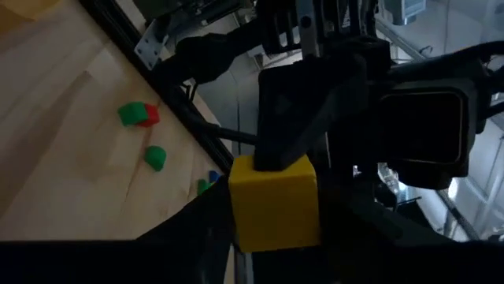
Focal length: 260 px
Q1. Were both items moved onto the same ray from the camera without changing their distances, which would be the occluded one, the yellow block at (273, 196) or the green block at (154, 157)?
A: the yellow block
B: the green block
A1. B

Q2. Suppose a light puff of air blows the yellow block at (273, 196) slightly toward the camera's left. Do the yellow block at (273, 196) and the green block at (154, 157) end up closer together or further apart?
A: closer together
B: further apart
A2. A

Q3. Were the yellow block at (273, 196) and the green block at (154, 157) swapped, would the camera then see the yellow block at (273, 196) to the right or left of the green block at (154, 157)?
A: right
B: left
A3. B

Q4. In a depth map coloured red for near and blue for far, would the green block at (154, 157) be redder than the yellow block at (273, 196)?
A: yes
B: no
A4. B

